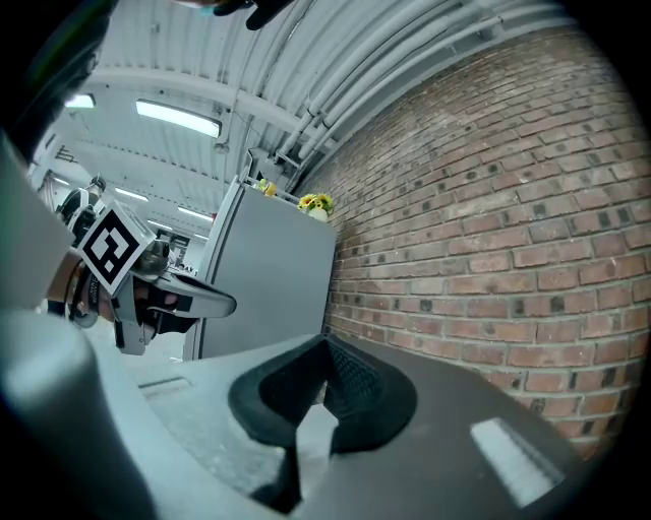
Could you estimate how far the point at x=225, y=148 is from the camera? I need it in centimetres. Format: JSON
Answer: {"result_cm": 138}
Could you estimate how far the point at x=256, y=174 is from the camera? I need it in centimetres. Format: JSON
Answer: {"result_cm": 193}
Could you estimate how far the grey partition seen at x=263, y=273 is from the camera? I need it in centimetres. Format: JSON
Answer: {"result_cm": 57}
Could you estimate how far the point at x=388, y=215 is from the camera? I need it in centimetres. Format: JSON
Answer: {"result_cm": 64}
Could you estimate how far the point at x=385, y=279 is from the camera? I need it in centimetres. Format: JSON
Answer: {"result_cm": 57}
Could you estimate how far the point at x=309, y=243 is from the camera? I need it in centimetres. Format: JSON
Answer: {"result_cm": 70}
